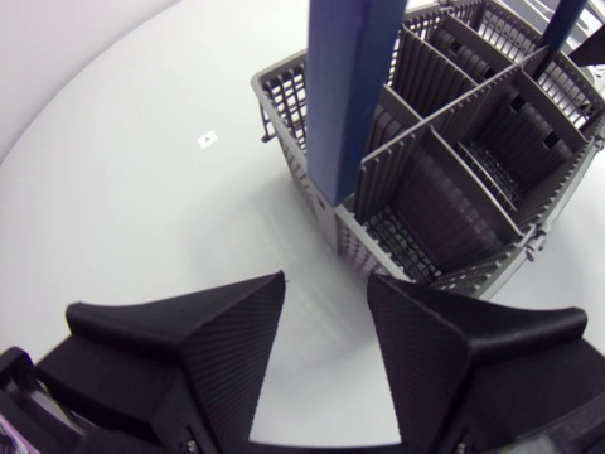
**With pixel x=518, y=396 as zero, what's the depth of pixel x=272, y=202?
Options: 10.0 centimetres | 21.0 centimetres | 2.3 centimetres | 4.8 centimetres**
21.0 centimetres

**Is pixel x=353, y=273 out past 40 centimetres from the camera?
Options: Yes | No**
No

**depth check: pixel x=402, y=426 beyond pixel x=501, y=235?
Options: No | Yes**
No

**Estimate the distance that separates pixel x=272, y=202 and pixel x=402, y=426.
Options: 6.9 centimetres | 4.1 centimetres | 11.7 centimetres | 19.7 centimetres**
19.7 centimetres

